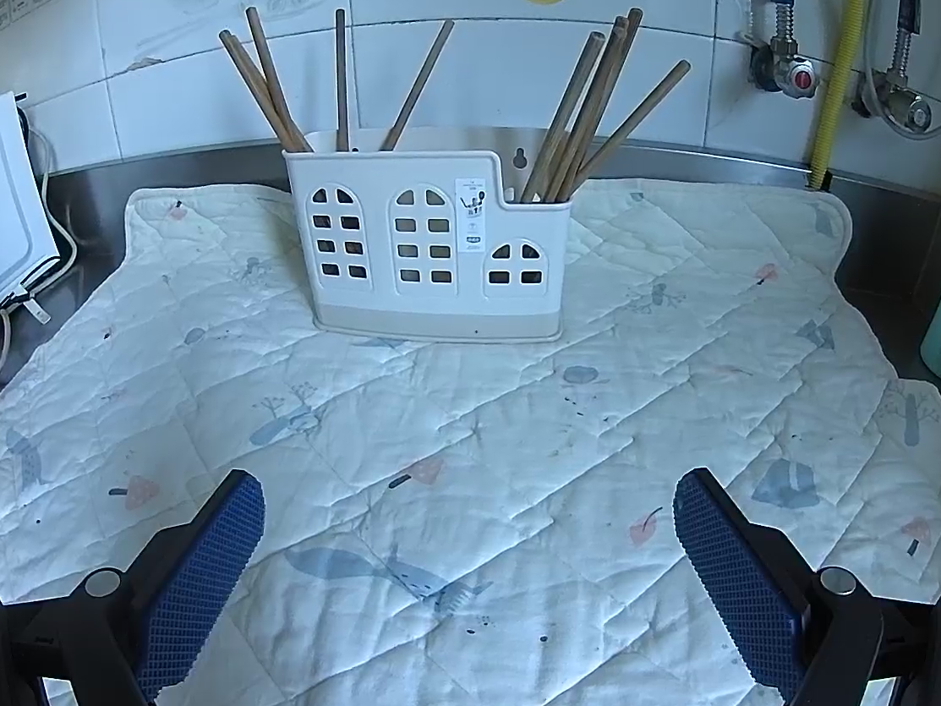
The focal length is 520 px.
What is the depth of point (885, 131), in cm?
37.2
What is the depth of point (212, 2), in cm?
40.8
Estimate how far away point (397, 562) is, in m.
0.235
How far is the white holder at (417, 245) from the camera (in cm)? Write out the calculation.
Physical size ≈ 18.6 cm
Opposite edges: (300, 233), (566, 233)
Size in the image = 566 − 300 = 266 px
Distance from the camera = focal length × physical size / size in the image = 520 × 18.6 / 266 = 36.4 cm
